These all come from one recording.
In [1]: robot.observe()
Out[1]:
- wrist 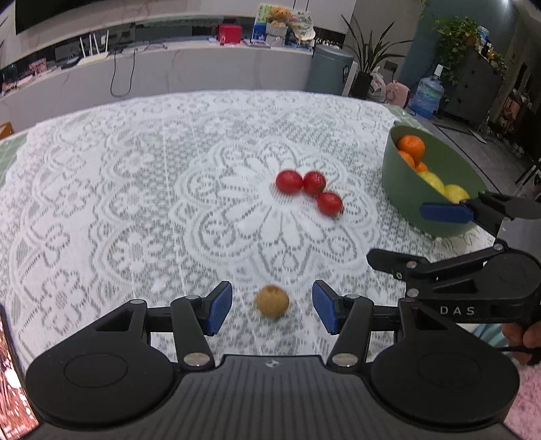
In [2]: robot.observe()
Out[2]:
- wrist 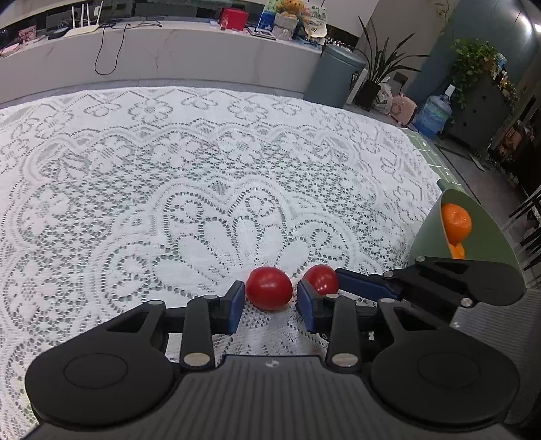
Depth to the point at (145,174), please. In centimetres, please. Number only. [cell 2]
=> 21
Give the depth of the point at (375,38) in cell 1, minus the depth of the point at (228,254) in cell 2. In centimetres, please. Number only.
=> 131
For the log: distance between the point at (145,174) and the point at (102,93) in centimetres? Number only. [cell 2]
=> 21
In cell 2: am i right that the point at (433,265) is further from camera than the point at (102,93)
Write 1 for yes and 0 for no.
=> 0
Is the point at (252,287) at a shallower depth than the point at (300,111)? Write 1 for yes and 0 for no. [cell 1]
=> 1
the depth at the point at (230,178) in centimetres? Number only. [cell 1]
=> 31
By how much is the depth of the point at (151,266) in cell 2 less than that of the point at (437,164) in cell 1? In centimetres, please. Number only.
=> 20
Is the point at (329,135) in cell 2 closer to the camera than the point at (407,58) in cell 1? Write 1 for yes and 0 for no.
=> 1
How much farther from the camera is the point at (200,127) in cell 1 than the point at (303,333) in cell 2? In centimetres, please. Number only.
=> 20
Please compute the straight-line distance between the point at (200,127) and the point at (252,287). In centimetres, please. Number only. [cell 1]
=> 28
